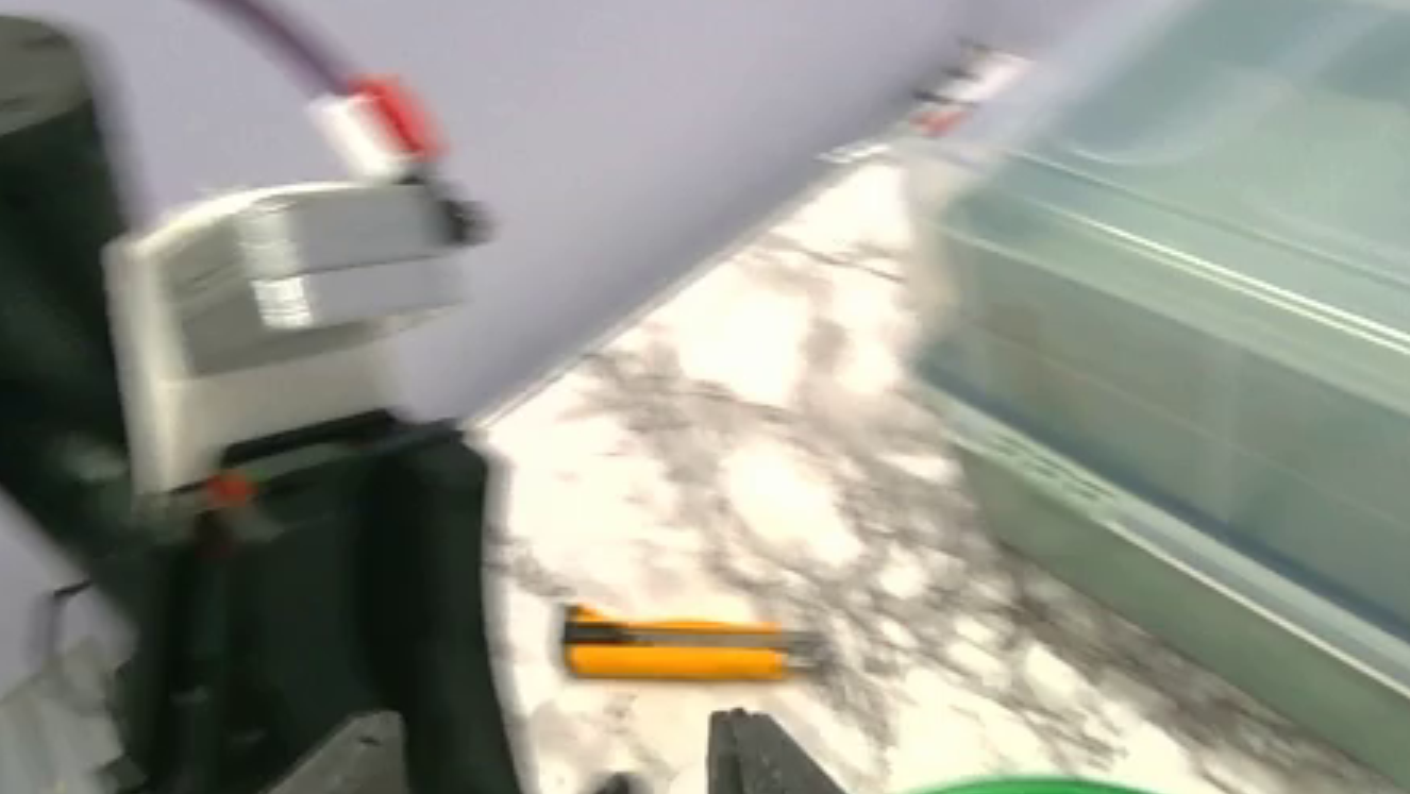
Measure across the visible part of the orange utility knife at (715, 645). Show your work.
True size ~ 13.3 cm
Endpoints: (562, 641), (823, 649)
Apparent size = sqrt((823 - 562)**2 + (649 - 641)**2) = 261 px
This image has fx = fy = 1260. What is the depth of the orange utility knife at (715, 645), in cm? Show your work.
Distance from the camera = focal length * true size / apparent size = 1260 * 13.3 / 261 = 64.2 cm
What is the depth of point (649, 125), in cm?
80.9
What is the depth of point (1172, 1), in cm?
46.5
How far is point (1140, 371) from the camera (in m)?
0.414
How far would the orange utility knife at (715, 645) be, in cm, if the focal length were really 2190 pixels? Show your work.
Distance from the camera = focal length * true size / apparent size = 2190 * 13.3 / 261 = 111.6 cm
